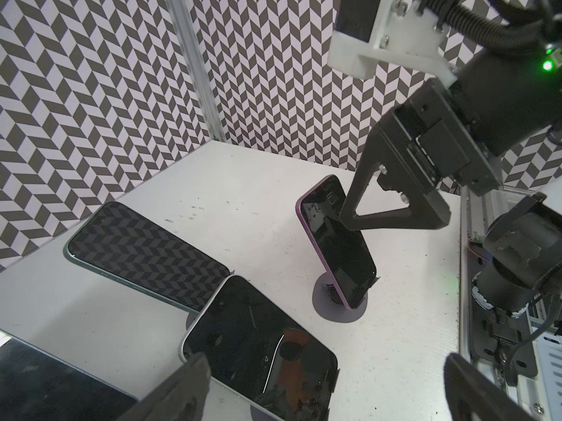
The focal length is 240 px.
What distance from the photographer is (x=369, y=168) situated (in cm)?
14.6

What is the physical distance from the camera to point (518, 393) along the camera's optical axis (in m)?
0.21

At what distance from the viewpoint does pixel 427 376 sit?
0.24 m

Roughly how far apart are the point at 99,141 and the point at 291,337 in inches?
22.81

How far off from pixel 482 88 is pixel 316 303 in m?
0.29

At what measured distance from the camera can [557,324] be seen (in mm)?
252

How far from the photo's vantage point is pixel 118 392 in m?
0.23

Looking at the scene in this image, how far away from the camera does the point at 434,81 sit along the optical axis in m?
0.12

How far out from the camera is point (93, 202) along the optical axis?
0.59m

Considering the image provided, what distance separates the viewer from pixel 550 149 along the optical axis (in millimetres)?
394

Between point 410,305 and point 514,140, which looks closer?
point 514,140

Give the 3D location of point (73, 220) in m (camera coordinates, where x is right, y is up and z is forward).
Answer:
(-0.418, -0.024, 0.566)

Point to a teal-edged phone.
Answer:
(148,251)

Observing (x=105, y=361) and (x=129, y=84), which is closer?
(x=105, y=361)

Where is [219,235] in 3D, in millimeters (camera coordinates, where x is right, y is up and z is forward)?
(-110, -48, 468)

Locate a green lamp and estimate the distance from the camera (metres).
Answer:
(548,65), 0.097 metres

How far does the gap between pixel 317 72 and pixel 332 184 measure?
408 mm

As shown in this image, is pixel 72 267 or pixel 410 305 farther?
pixel 72 267
